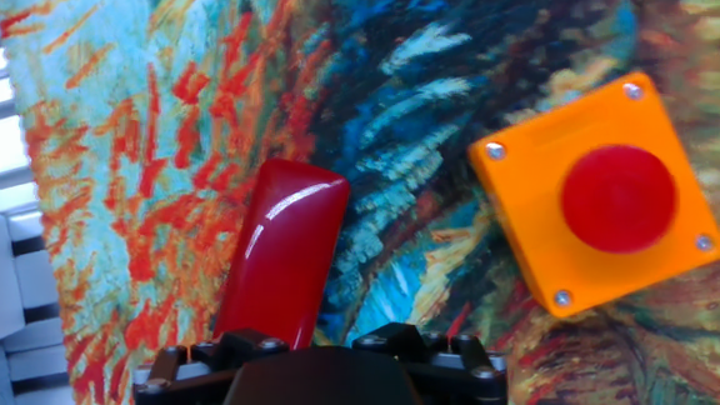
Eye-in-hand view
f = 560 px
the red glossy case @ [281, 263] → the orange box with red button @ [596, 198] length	0.143 m.
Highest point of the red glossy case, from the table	0.035 m.
